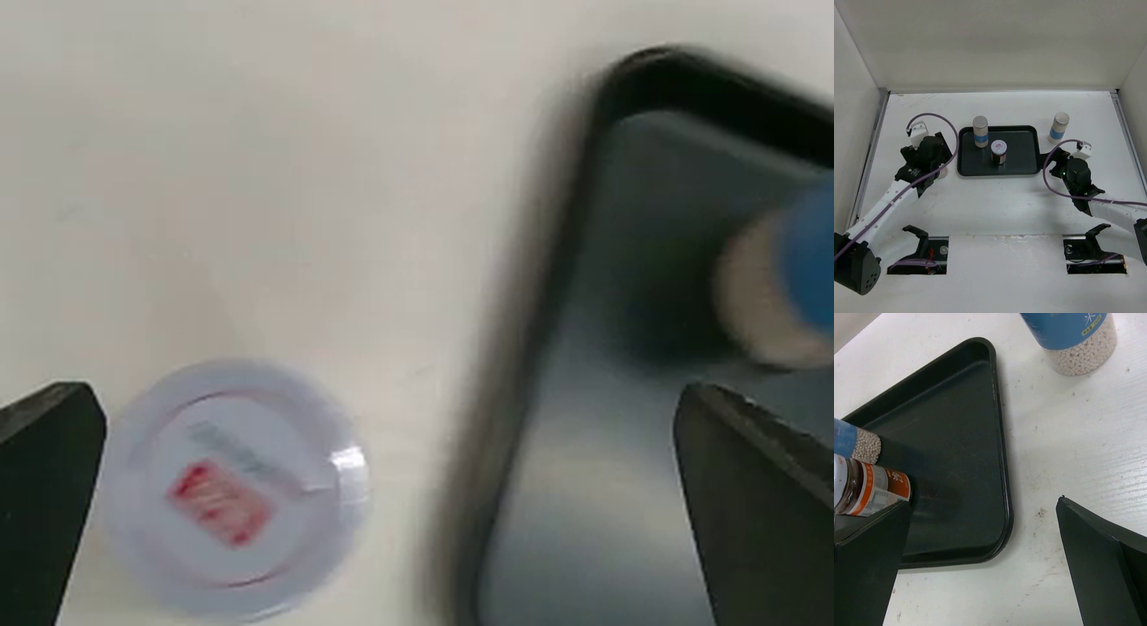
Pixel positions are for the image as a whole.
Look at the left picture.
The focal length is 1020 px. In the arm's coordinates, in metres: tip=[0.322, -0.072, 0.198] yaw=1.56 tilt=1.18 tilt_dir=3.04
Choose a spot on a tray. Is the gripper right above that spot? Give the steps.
Tray: at (619, 517)
Spot straight below the gripper: (309, 478)
Gap right in the picture ≈ 0.116 m
Gap up in the picture ≈ -0.002 m
Picture right, in the arm's axes = (cos(yaw), sin(yaw)) = (cos(1.56), sin(1.56)) = (0.011, 1.000)
Picture up, in the arm's axes = (-sin(yaw), cos(yaw)) = (-1.000, 0.011)
Move = gap right · picture right + gap up · picture up = 0.116 · (0.011, 1.000) + (-0.002) · (-1.000, 0.011) = (0.003, 0.116) m
Target = tip + move = (0.322, -0.072) + (0.003, 0.116) = (0.325, 0.044) m
Distance to move = √(0.003² + 0.116²) = 0.116 m
Lined up (within 0.02 m)? 0.116 ≥ 0.02, so no
